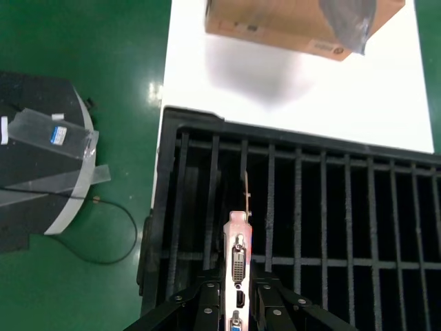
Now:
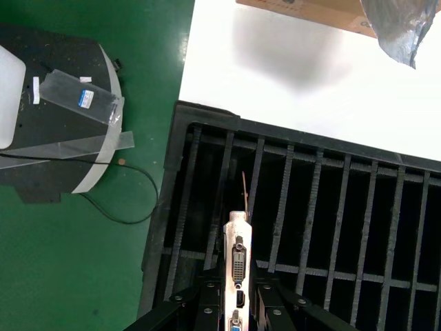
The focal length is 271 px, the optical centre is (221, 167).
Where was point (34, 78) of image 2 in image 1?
[3, 118]
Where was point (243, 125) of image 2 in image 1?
[228, 127]
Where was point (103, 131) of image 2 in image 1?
[77, 166]
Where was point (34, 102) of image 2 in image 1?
[2, 142]
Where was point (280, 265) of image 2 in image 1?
[276, 258]
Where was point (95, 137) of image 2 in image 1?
[69, 173]
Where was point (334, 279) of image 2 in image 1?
[328, 267]
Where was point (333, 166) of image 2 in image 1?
[311, 161]
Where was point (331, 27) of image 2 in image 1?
[290, 51]
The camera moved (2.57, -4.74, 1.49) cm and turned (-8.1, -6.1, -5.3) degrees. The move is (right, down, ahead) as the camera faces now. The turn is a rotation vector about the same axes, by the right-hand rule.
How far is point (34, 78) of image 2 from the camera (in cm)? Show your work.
In image 1: (3, 118)
Lens distortion: too large to triangulate
Estimated depth ≈ 83.4 cm
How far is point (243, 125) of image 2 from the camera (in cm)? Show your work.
In image 1: (228, 127)
Lens distortion: small
Corrected for the turn = (228, 127) rotated by (8.1, 6.1, 5.3) degrees = (263, 88)
Disparity in y = 88 - 125 = -37 px
Pixels from centre = 88 - 167 = -79 px
Depth = (focal length × move down - pixels from centre × move ahead) / disparity = (271 × (-4.74) - (-79) × 1.49) / (-37) = (-1284.54 - (-117.71)) / (-37) = -1166.83 / (-37) = 31.5 cm
